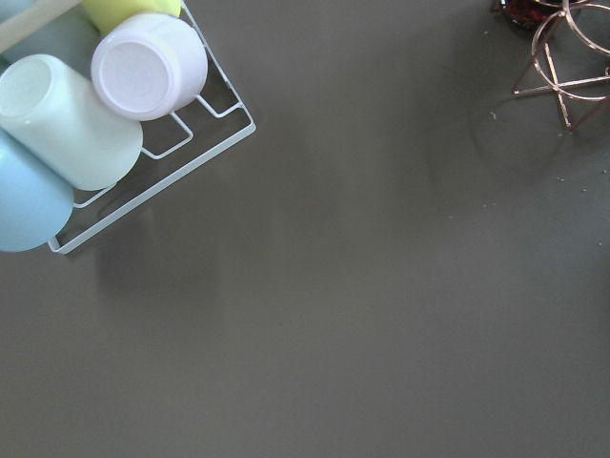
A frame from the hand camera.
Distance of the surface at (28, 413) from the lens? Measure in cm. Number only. 40.7
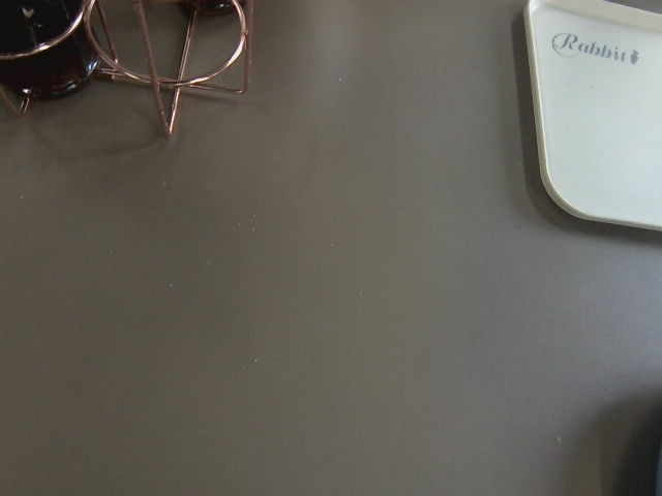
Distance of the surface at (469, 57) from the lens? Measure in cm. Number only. 39.1
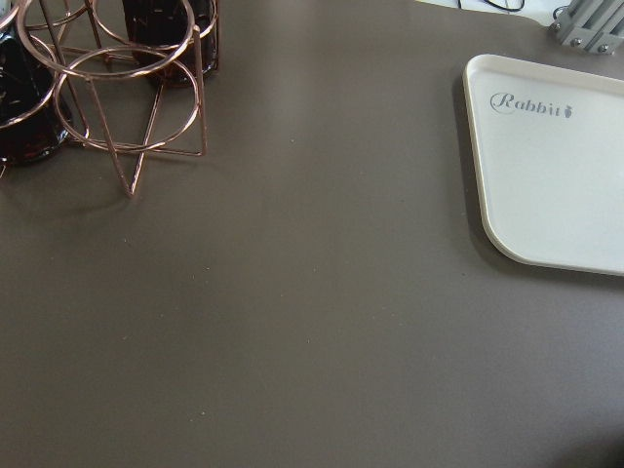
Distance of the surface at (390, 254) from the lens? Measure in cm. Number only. 33.6
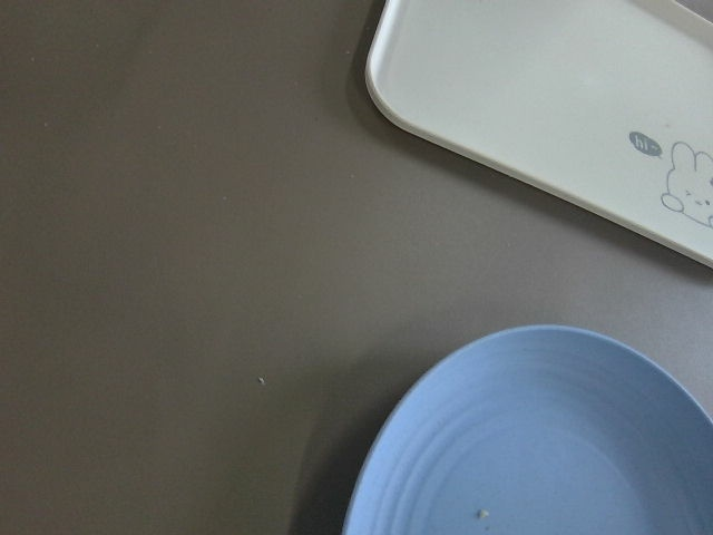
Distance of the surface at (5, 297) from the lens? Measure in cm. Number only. 21.0
